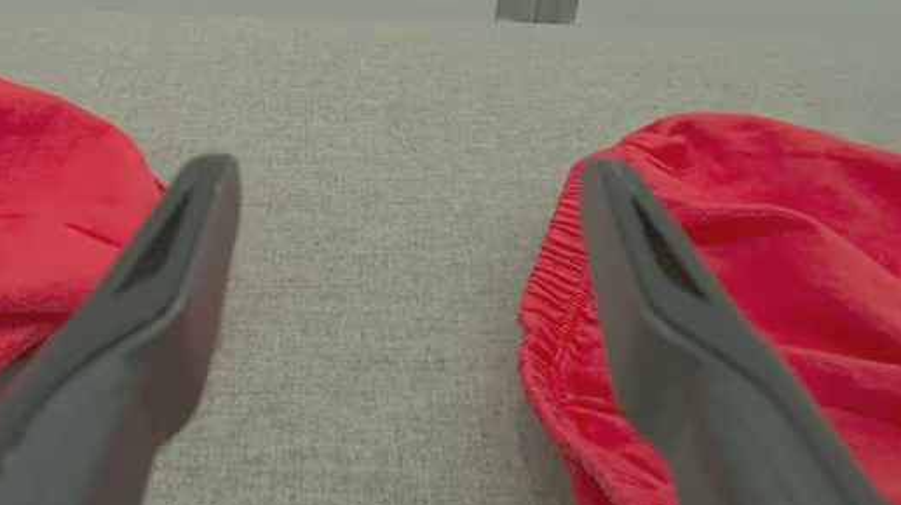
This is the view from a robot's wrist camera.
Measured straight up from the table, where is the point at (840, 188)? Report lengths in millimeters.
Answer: It's 33mm up.
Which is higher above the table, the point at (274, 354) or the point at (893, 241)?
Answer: The point at (893, 241) is higher.
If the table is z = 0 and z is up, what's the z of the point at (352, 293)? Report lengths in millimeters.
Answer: Its height is 0mm.
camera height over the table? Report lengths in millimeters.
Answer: The camera is at 196mm.
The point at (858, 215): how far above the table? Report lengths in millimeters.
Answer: It's 28mm up.
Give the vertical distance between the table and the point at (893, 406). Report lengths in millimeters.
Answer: Its height is 28mm.
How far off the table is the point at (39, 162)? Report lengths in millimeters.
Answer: It's 40mm up.
